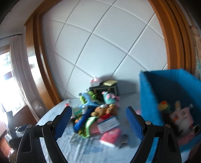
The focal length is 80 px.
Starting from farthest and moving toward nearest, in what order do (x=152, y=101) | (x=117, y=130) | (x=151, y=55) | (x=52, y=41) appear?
(x=52, y=41) > (x=151, y=55) > (x=117, y=130) > (x=152, y=101)

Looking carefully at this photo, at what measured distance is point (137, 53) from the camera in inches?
25.69

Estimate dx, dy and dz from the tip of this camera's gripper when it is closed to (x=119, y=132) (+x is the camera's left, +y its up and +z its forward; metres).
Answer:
(-0.120, -0.238, 0.254)

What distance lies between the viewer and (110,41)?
67.2 cm

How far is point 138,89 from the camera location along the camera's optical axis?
0.793 metres

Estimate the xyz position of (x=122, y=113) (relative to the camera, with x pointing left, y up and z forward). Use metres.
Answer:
(-0.189, -0.227, 0.591)

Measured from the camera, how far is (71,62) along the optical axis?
0.868 meters

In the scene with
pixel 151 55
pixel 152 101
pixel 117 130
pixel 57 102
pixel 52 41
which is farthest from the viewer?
pixel 57 102

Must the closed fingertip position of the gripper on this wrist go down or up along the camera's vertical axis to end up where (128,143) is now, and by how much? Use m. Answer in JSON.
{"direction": "down", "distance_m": 0.297}

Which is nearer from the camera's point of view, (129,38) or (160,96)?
(160,96)

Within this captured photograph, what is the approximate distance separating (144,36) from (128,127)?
2.685 feet

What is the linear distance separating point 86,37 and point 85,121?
804 millimetres

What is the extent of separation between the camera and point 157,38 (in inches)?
20.17

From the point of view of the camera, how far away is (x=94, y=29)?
650 millimetres

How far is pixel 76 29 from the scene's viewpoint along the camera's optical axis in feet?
2.249

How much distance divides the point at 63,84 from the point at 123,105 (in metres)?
0.843

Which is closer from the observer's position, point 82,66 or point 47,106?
point 82,66

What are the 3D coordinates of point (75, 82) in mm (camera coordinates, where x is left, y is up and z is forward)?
(306, 41, 970)

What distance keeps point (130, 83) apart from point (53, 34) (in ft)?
3.927

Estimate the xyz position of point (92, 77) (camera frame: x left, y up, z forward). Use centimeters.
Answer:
(7.1, 9.6, 87.9)

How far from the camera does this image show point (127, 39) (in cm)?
62.0

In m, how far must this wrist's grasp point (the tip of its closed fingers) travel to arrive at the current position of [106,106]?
0.479

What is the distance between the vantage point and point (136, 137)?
0.350 m

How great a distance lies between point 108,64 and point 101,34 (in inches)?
13.17

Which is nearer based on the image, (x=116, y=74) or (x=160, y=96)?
(x=160, y=96)

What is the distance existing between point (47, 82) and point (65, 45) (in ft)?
1.892

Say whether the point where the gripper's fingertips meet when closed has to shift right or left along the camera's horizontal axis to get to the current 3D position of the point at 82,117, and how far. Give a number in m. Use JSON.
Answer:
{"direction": "left", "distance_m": 0.136}
